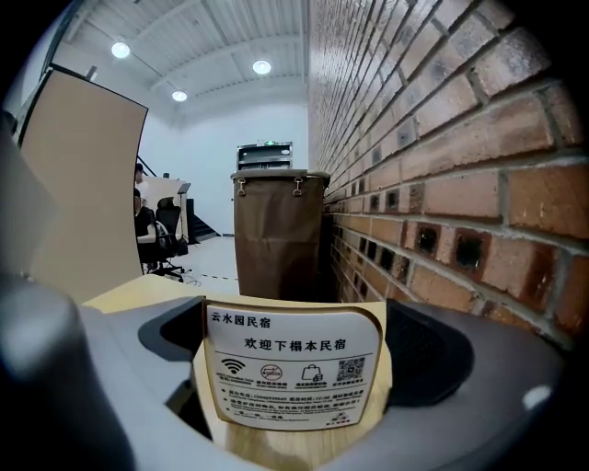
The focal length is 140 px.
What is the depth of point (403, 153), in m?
0.19
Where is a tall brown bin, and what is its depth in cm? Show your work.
Position in the image: (276, 229)
Opposite edges: (234, 228), (318, 237)
Size in pixels = sqrt((318 - 234)^2 + (237 - 228)^2) = 84 px
True size: about 33.7 cm
Depth = focal length * true size / size in pixels = 140 * 33.7 / 84 = 56.2 cm
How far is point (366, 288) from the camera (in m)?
0.33
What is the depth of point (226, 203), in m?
4.22
